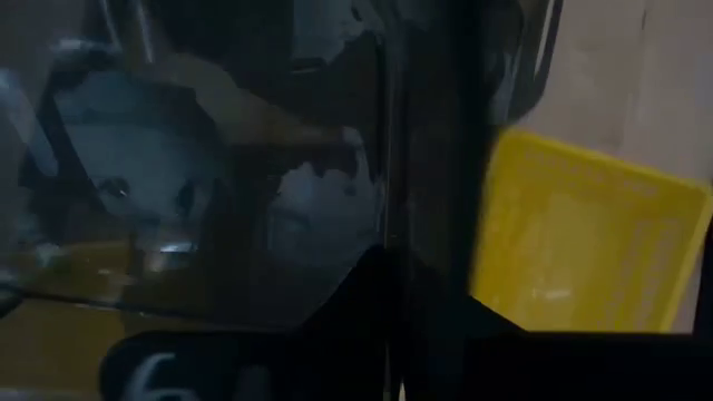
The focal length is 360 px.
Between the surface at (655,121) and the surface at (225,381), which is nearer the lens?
the surface at (225,381)

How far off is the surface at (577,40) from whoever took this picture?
277 mm

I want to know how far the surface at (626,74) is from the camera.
266 mm

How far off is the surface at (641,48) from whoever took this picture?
266 mm

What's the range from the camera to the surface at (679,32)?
262 mm

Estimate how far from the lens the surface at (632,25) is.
269 mm

